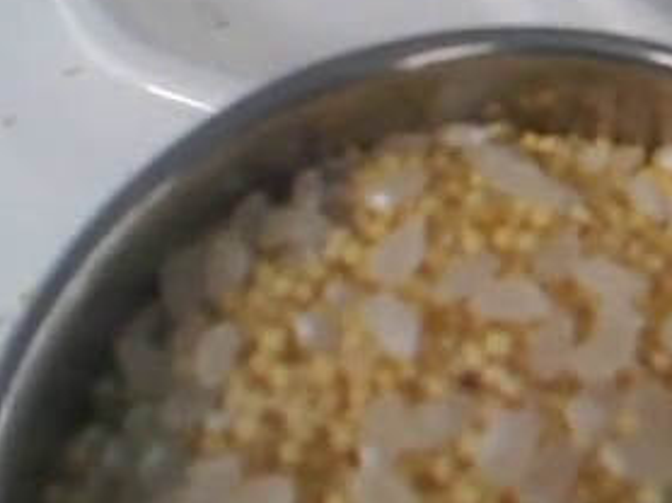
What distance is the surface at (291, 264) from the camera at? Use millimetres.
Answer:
around 91 mm
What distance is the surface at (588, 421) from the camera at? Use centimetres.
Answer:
around 7.9 cm
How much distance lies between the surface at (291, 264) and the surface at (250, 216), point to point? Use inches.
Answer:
around 0.2 in
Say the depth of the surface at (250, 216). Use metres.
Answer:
around 0.094 m
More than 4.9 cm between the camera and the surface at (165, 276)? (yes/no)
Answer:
yes
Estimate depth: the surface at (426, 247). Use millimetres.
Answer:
around 89 mm
